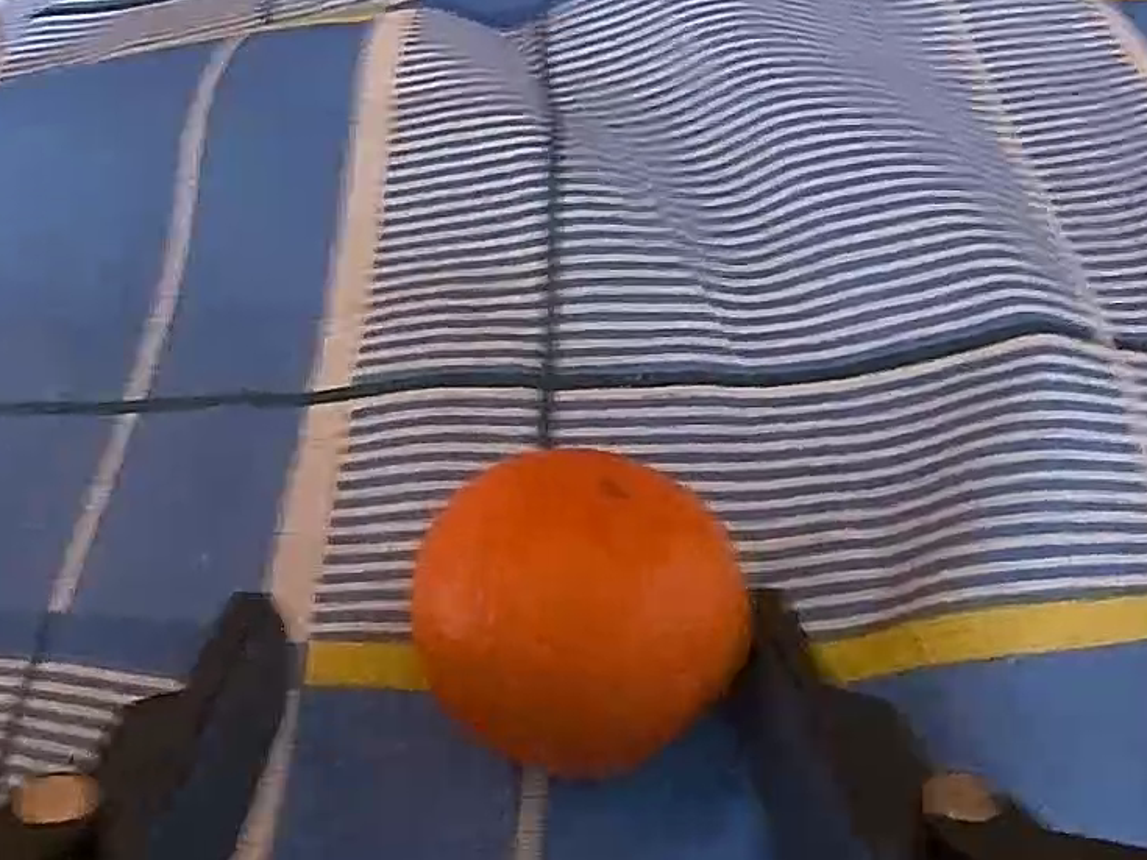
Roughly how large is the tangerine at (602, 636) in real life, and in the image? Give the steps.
True span ≈ 3.6 cm
Edge pixels: (462, 488), (687, 725)
Apparent span = √((687 − 462)² + (725 − 488)²) = 327 px
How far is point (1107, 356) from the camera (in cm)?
12.9
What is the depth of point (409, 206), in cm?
18.1
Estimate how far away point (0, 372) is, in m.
0.176
